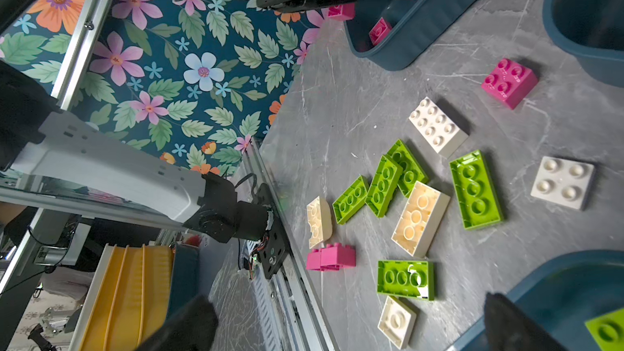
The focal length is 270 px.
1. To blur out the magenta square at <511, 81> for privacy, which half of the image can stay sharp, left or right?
Left.
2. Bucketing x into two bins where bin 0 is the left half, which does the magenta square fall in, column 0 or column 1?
Column 1.
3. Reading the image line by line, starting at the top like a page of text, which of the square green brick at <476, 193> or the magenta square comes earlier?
The magenta square.
